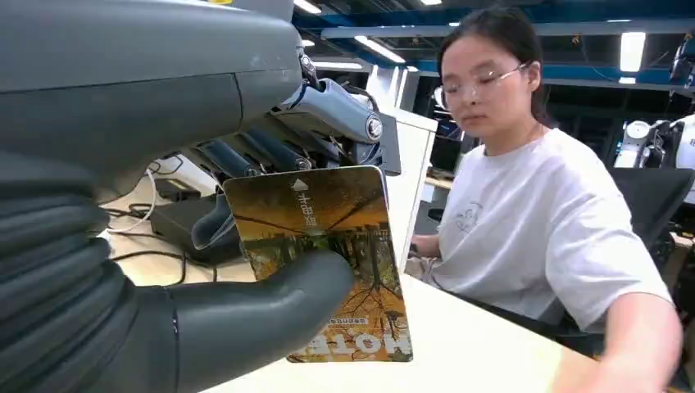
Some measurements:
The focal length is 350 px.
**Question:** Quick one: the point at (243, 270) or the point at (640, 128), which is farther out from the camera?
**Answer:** point at (640, 128)

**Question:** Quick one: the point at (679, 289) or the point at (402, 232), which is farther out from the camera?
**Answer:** point at (679, 289)

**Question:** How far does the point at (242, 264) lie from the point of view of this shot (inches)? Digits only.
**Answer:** 19

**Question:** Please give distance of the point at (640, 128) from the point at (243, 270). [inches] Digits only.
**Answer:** 73

